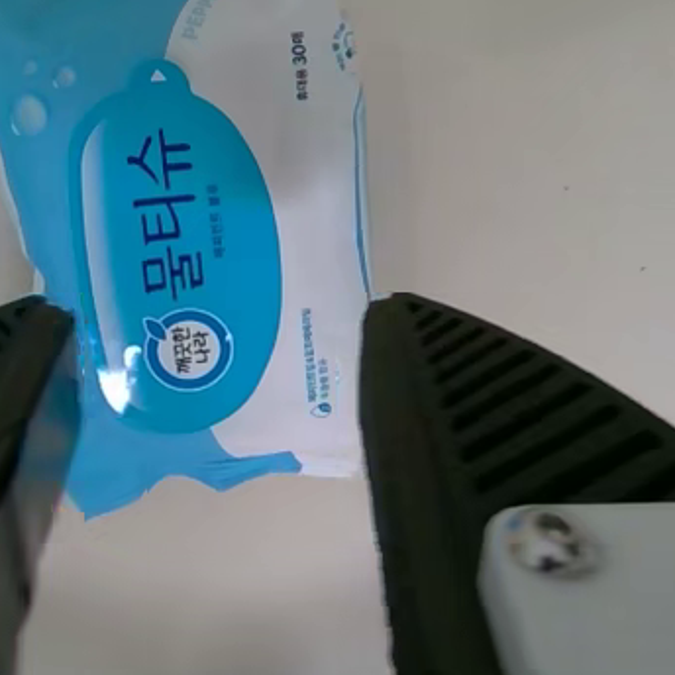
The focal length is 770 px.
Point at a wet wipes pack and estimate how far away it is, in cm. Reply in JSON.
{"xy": [169, 83], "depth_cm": 15.4}
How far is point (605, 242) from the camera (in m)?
0.222
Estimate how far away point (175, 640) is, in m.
0.246
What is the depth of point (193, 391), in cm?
16.9
